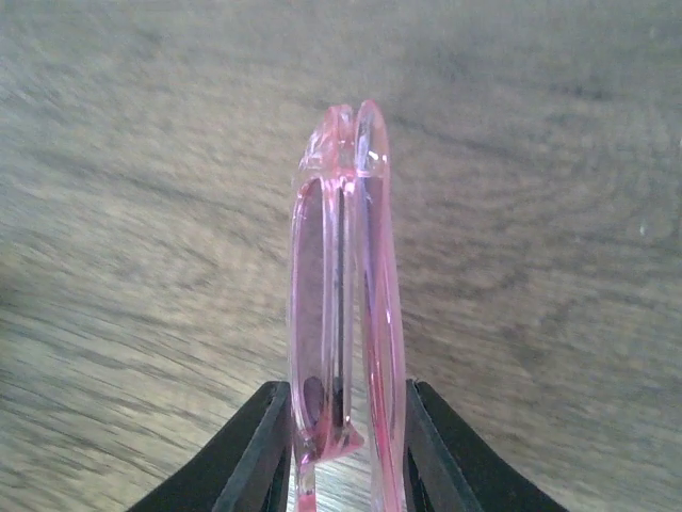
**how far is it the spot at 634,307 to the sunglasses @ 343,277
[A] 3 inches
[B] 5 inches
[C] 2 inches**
A

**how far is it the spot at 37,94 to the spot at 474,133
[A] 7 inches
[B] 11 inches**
A

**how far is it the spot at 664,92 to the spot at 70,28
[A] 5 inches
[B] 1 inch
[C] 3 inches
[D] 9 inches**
D

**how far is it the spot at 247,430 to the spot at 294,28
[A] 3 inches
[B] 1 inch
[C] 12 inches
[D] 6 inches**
D

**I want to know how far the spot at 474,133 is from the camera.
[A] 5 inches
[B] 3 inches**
A

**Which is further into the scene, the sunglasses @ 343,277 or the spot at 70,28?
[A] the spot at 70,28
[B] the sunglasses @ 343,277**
A

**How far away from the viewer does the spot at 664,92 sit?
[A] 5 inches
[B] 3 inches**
A

